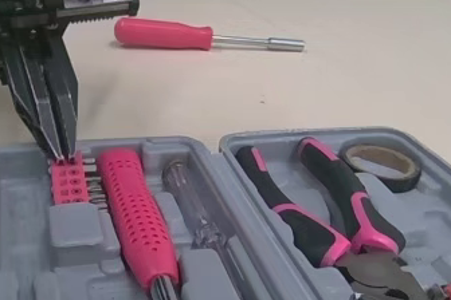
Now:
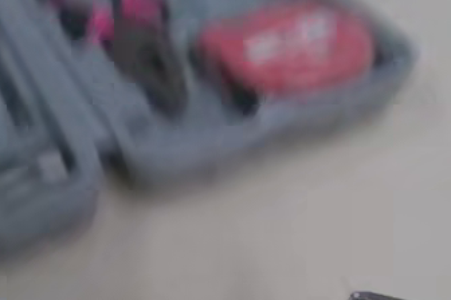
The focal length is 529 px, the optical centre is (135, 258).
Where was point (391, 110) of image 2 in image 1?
out of view
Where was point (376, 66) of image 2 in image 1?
out of view
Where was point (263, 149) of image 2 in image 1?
out of view
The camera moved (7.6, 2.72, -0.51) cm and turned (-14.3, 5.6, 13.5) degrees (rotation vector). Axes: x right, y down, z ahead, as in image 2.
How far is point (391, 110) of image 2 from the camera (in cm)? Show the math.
In image 1: out of view, so can't triangulate
Estimated depth ~ 21.2 cm
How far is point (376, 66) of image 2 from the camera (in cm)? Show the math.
In image 1: out of view, so can't triangulate
Estimated depth ~ 20.3 cm
